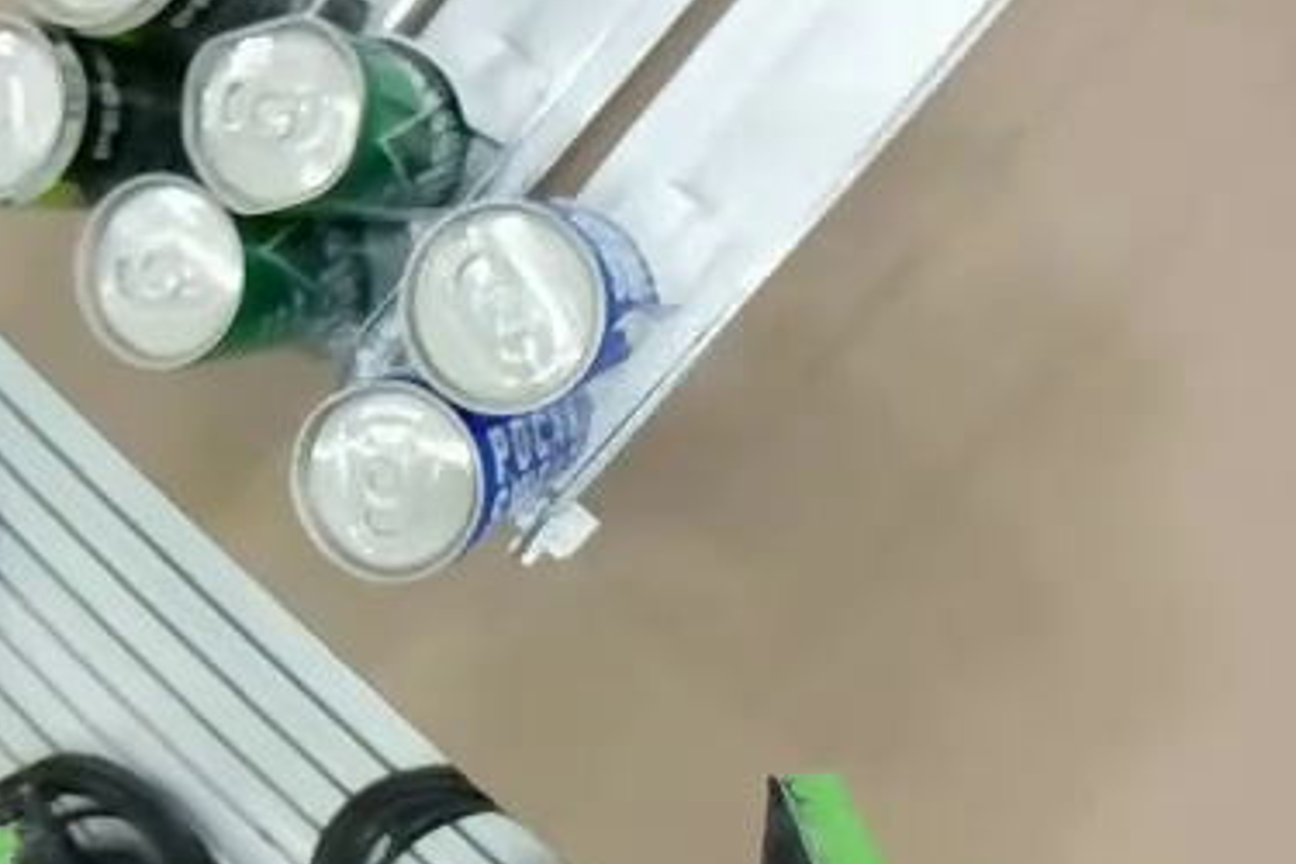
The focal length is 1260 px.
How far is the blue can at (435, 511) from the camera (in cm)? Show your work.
Actual size ≈ 4.3 cm
Edges: (431, 572), (445, 399)
Size in pixels = √((445 − 431)² + (572 − 399)²) = 174 px
Depth = focal length × actual size / size in pixels = 1260 × 4.3 / 174 = 31.1 cm
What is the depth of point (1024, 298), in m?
0.390
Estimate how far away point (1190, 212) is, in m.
0.367
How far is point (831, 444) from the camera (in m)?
0.419
